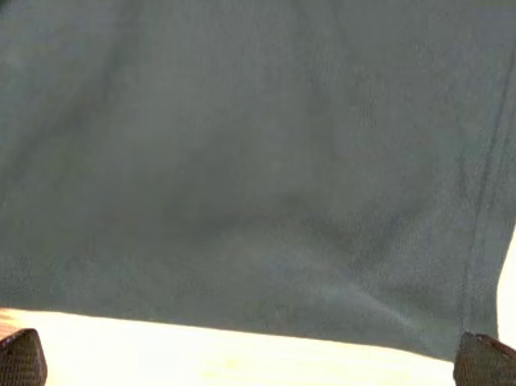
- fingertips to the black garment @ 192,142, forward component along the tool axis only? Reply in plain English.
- Projected onto the approach axis, the distance from the fingertips to the black garment @ 192,142 comes to 0.174 meters.
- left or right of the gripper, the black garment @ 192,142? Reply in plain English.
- The side of the gripper that the black garment @ 192,142 is on is the left.
